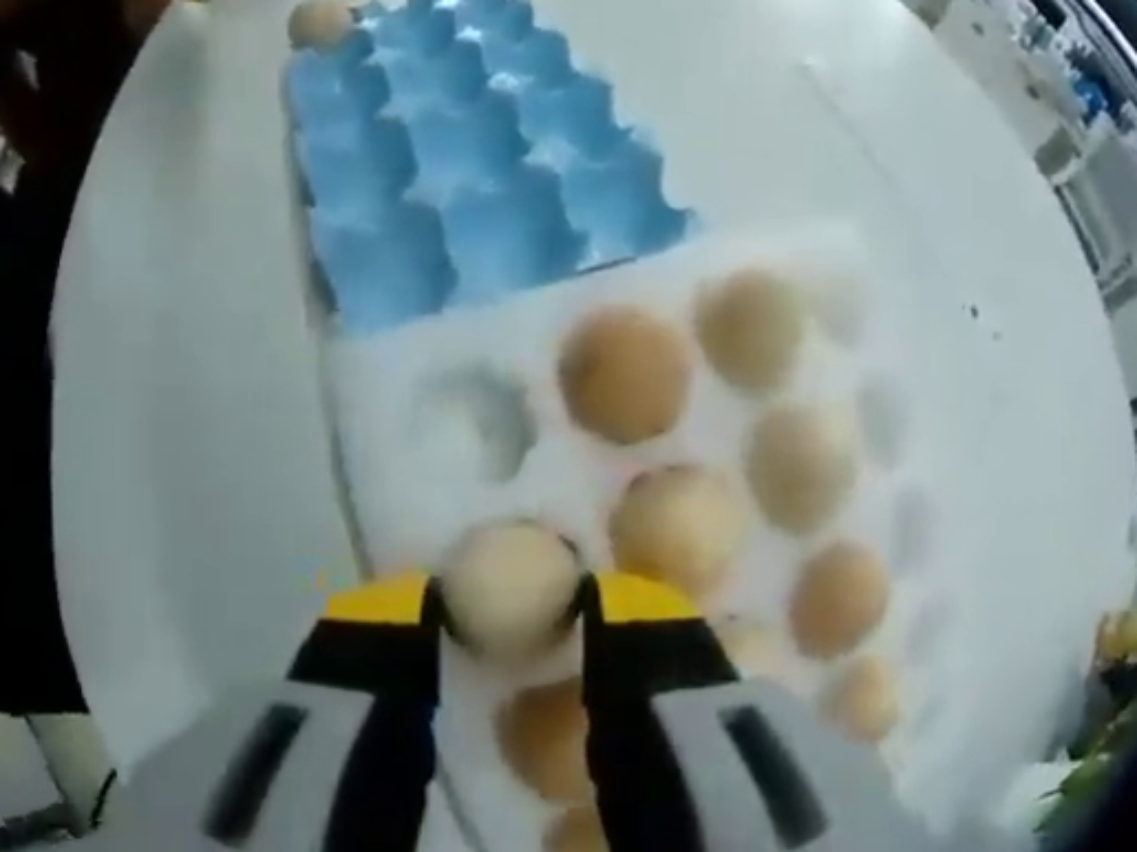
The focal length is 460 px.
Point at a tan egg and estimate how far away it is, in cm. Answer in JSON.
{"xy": [625, 367], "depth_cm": 13.2}
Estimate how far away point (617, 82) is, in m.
0.233
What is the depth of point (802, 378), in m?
0.142
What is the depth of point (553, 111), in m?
0.192
